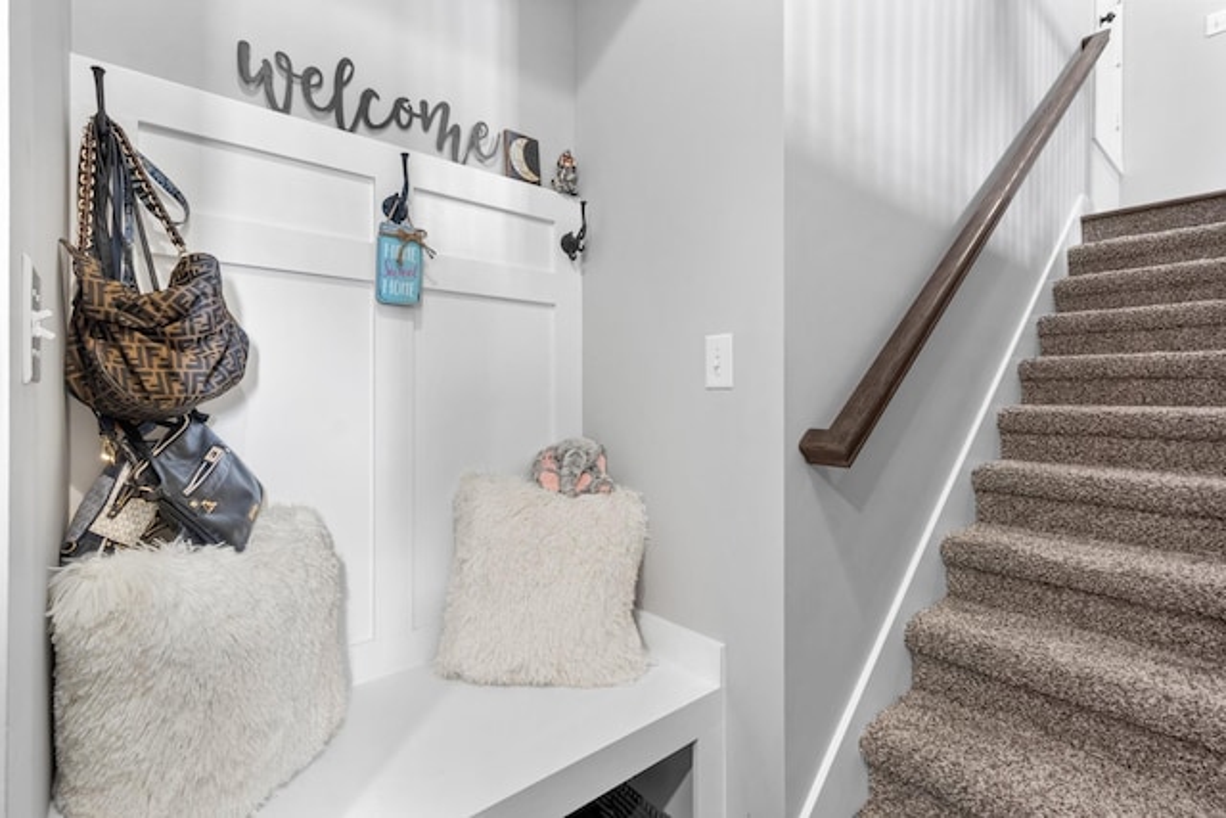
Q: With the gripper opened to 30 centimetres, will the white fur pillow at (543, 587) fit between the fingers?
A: No.
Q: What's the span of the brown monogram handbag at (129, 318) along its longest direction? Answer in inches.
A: 21.9 inches.
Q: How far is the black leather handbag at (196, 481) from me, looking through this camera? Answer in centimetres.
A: 121.1 centimetres.
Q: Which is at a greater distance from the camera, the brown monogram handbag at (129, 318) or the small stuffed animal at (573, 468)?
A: The small stuffed animal.
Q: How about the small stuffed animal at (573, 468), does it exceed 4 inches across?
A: Yes.
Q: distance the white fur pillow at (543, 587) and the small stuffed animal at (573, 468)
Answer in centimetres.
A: 28.8 centimetres.
